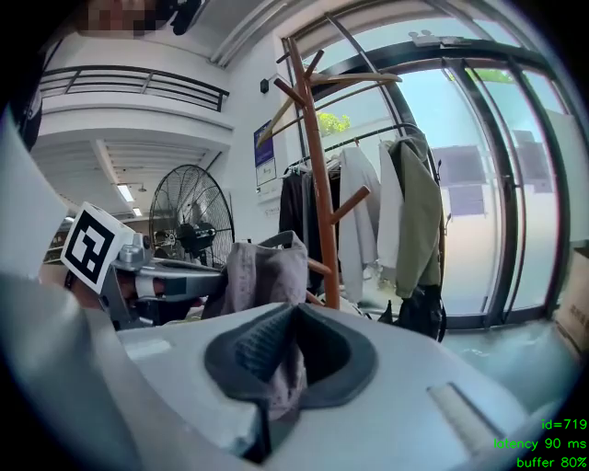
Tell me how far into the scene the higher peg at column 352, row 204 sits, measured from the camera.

0.8 feet

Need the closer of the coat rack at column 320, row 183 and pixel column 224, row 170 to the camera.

The coat rack at column 320, row 183

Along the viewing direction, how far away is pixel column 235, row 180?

5.5 feet

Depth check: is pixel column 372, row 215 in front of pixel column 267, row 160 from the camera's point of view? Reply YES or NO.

YES

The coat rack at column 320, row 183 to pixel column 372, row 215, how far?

1.6 feet

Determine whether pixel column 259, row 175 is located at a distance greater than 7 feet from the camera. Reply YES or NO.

NO

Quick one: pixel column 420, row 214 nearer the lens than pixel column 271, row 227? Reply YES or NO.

YES

